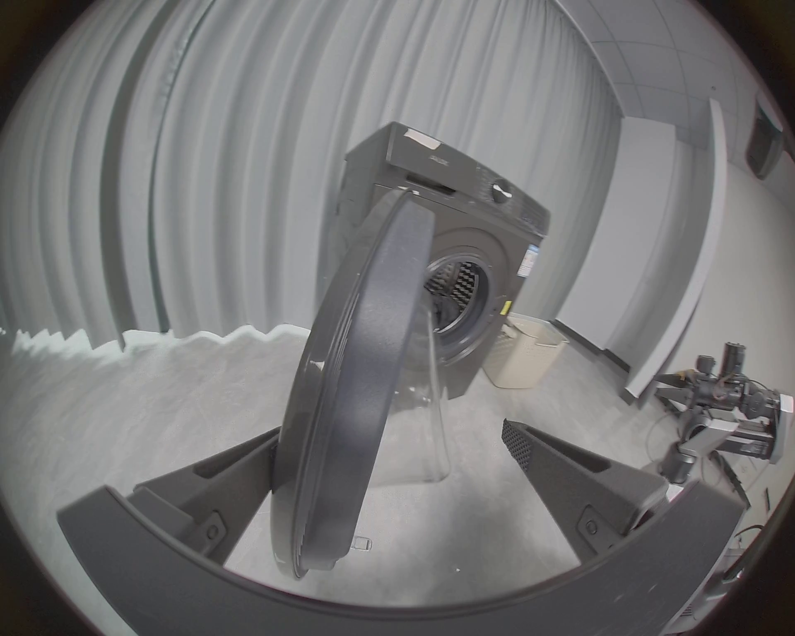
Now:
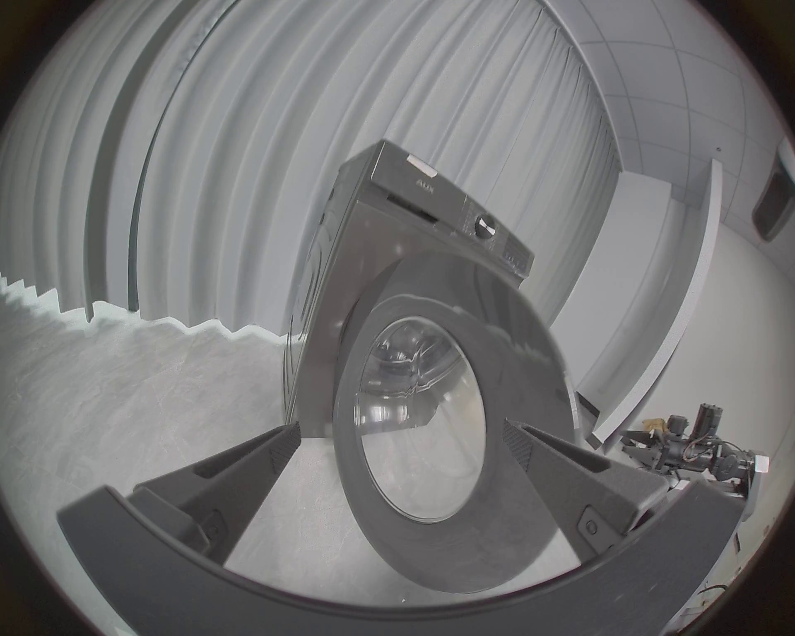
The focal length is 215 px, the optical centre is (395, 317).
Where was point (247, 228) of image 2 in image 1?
[263, 231]
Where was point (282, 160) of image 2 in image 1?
[284, 159]
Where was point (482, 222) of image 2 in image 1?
[497, 188]
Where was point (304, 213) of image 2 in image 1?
[317, 206]
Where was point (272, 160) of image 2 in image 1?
[275, 161]
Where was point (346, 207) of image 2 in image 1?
[366, 193]
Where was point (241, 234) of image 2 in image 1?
[259, 237]
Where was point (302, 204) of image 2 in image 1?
[312, 198]
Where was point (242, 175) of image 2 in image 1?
[248, 181]
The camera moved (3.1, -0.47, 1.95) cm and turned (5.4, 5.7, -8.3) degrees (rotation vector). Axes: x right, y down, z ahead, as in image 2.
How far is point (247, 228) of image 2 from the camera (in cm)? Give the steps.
Same point in image 1: (263, 231)
Lens distortion: too large to triangulate
Depth by eye ≈ 70.1 cm
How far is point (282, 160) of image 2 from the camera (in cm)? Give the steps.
Same point in image 1: (284, 159)
Lens distortion: too large to triangulate
Depth by eye ≈ 64.9 cm
